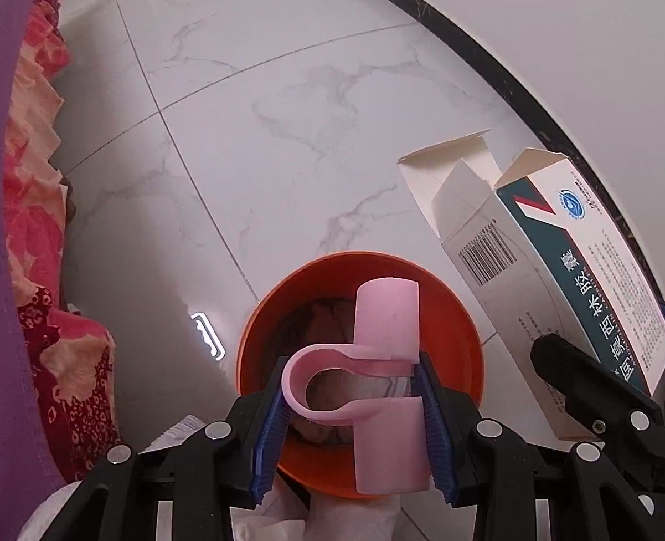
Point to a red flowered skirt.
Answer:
(42, 215)

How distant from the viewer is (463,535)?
1.505 ft

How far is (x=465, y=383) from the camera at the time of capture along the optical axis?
0.288 metres

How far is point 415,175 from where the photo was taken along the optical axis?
133mm

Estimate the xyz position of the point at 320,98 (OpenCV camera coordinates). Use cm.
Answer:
(-3.0, -37.7, 68.1)

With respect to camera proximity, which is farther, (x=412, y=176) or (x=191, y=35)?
(x=191, y=35)

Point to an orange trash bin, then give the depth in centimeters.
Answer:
(441,309), 31.0 centimeters

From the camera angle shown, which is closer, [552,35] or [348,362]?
[348,362]

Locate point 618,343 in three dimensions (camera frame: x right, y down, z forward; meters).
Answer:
(0.096, 0.024, 0.083)

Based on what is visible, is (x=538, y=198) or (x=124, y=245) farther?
(x=124, y=245)

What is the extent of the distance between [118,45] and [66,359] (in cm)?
98.5

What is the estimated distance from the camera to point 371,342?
102 mm

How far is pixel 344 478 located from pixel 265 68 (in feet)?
2.677

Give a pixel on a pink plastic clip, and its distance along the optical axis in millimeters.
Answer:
(390,445), 82 millimeters

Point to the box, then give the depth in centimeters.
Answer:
(563, 276), 8.9 centimeters

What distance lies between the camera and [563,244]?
0.094 meters

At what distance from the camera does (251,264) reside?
566 mm

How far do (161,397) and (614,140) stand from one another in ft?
3.486

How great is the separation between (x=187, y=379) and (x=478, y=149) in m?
0.530

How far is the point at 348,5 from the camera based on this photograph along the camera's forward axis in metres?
0.812

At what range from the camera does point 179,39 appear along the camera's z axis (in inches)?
28.50
